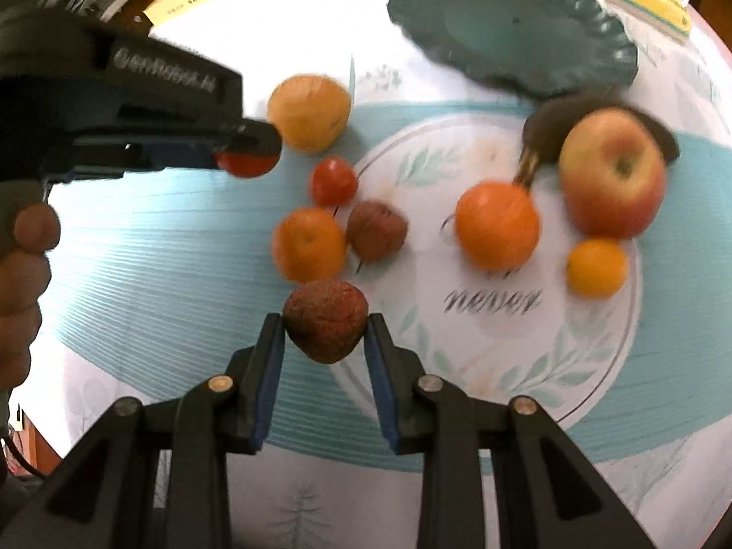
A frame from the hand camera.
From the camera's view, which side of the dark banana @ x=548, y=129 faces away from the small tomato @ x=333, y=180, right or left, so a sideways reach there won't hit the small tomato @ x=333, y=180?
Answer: right
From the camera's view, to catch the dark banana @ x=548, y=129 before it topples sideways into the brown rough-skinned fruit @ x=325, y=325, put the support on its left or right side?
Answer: left
